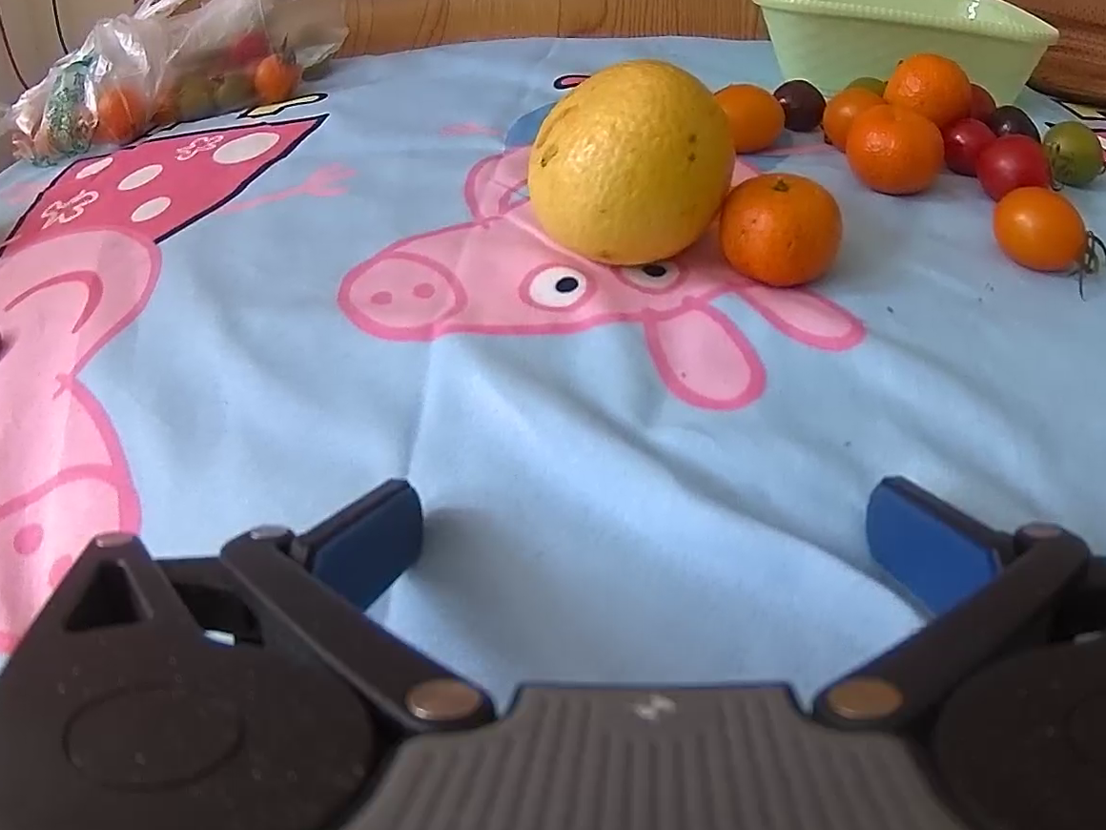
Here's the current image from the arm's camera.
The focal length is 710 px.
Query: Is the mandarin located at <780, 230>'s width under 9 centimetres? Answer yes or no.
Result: Yes.
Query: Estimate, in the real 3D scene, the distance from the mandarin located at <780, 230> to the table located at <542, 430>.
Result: 8.7 centimetres
